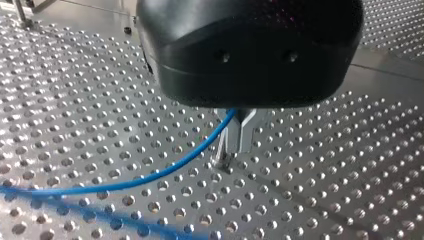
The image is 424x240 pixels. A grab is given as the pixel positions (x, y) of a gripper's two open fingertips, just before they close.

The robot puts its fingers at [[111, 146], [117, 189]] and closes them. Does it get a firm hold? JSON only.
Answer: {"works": false, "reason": "slips"}

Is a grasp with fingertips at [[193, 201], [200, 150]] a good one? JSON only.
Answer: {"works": false, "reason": "slips"}

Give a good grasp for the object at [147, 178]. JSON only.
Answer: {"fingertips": [[110, 114], [240, 153]]}

